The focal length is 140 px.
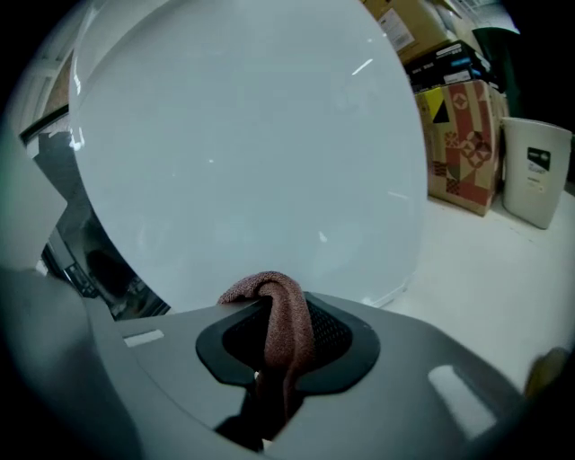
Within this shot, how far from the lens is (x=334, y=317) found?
2.46 inches

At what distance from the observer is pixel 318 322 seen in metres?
0.07

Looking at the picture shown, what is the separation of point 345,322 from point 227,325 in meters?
0.06

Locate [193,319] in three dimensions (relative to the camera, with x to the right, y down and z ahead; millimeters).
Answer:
(-50, 48, 54)

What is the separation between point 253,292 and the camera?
8.8cm

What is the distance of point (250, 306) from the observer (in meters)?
0.08

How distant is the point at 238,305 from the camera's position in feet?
0.25

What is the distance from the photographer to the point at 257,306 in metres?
0.08

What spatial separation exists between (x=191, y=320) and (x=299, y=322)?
61mm

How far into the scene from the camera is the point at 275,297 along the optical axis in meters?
0.08

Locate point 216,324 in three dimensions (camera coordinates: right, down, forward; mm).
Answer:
(-37, 49, 55)

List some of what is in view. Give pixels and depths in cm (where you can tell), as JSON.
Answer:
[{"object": "white appliance", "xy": [536, 171]}, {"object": "patterned cardboard box", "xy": [462, 144]}, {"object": "reddish-brown cloth", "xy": [284, 324], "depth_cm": 7.3}]

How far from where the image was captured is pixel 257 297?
8.7 centimetres
